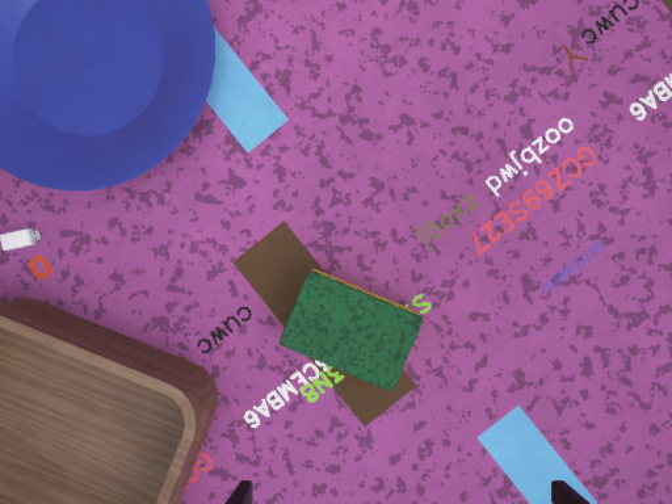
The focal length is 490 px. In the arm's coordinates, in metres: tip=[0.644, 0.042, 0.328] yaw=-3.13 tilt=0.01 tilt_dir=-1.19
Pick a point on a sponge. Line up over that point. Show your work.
Sponge: pixel (351, 330)
Spot straight below the gripper: (363, 315)
Offset right in the picture ~ -0.008 m
Offset up in the picture ~ -0.010 m
Picture right, in the arm's axes = (cos(yaw), sin(yaw)) = (cos(-3.13), sin(-3.13)) = (-1.000, -0.012)
Picture up, in the arm's axes = (-sin(yaw), cos(yaw)) = (0.012, -1.000)
Move = offset right * picture right + offset up * picture up = -0.008 * (-1.000, -0.012) + (-0.010) * (0.012, -1.000) = (0.008, 0.010) m
New position = tip + move = (0.644, 0.042) + (0.008, 0.010) = (0.652, 0.052) m
Length of the move = sqrt(0.008**2 + 0.010**2) = 0.013 m
Lined up before moving (within 0.02 m)? 0.013 < 0.02, so yes
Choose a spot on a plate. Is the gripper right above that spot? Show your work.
Plate: pixel (100, 87)
Spot straight below the gripper: (363, 315)
Offset right in the picture ~ -0.194 m
Offset up in the picture ~ 0.168 m
Picture right, in the arm's axes = (cos(yaw), sin(yaw)) = (cos(-3.13), sin(-3.13)) = (-1.000, -0.012)
Picture up, in the arm's axes = (-sin(yaw), cos(yaw)) = (0.012, -1.000)
Move = offset right * picture right + offset up * picture up = -0.194 * (-1.000, -0.012) + 0.168 * (0.012, -1.000) = (0.196, -0.166) m
New position = tip + move = (0.644, 0.042) + (0.196, -0.166) = (0.840, -0.124) m
Length of the move = sqrt(0.196**2 + (-0.166)**2) = 0.257 m
Lined up (within 0.02 m)? 0.257 >= 0.02, so no
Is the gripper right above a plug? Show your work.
Plug: pixel (20, 239)
Spot straight below the gripper: (363, 315)
Offset right in the picture ~ -0.255 m
Offset up in the picture ~ 0.055 m
Picture right, in the arm's axes = (cos(yaw), sin(yaw)) = (cos(-3.13), sin(-3.13)) = (-1.000, -0.012)
Picture up, in the arm's axes = (-sin(yaw), cos(yaw)) = (0.012, -1.000)
Move = offset right * picture right + offset up * picture up = -0.255 * (-1.000, -0.012) + 0.055 * (0.012, -1.000) = (0.256, -0.052) m
New position = tip + move = (0.644, 0.042) + (0.256, -0.052) = (0.900, -0.010) m
Length of the move = sqrt(0.256**2 + (-0.052)**2) = 0.261 m
Lined up (within 0.02 m)? 0.261 >= 0.02, so no
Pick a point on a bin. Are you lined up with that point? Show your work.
Bin: pixel (95, 412)
Spot straight below the gripper: (363, 315)
Offset right in the picture ~ -0.203 m
Offset up in the picture ~ -0.077 m
Picture right, in the arm's axes = (cos(yaw), sin(yaw)) = (cos(-3.13), sin(-3.13)) = (-1.000, -0.012)
Picture up, in the arm's axes = (-sin(yaw), cos(yaw)) = (0.012, -1.000)
Move = offset right * picture right + offset up * picture up = -0.203 * (-1.000, -0.012) + (-0.077) * (0.012, -1.000) = (0.202, 0.079) m
New position = tip + move = (0.644, 0.042) + (0.202, 0.079) = (0.846, 0.121) m
Length of the move = sqrt(0.202**2 + 0.079**2) = 0.217 m
Lined up (within 0.02 m)? 0.217 >= 0.02, so no
